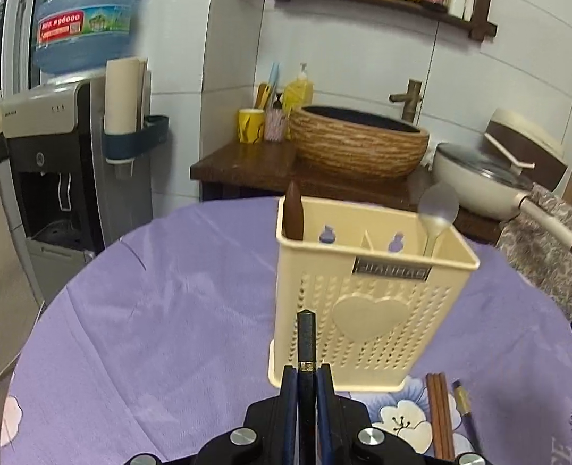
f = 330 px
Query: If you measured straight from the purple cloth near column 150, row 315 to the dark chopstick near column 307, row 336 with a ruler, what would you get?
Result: Approximately 0.261 m.
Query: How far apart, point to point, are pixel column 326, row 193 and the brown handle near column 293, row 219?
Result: Approximately 0.514 m.
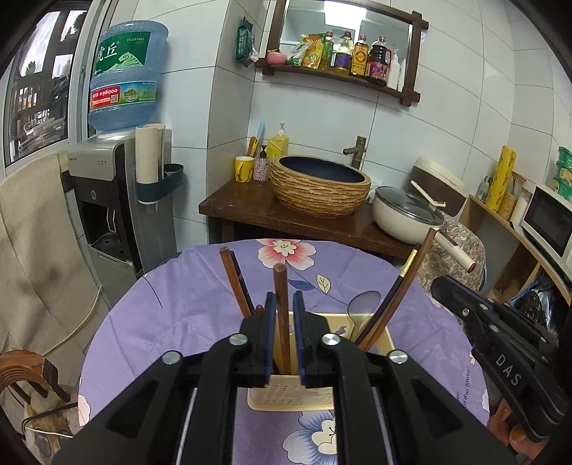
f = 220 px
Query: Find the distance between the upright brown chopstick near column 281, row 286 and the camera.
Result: Approximately 0.120 m.
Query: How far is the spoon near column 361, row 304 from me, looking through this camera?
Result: Approximately 0.201 m.
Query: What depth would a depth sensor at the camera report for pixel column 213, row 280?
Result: Approximately 0.416 m.
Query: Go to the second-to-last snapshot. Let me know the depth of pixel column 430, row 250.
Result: Approximately 0.252 m.
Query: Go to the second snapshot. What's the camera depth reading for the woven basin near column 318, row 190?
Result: Approximately 0.653 m.
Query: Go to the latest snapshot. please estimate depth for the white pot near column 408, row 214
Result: Approximately 0.609 m.
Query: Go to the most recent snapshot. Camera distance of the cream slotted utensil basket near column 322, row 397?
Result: Approximately 0.200 m.
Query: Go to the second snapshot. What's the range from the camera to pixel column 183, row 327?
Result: Approximately 0.317 m.
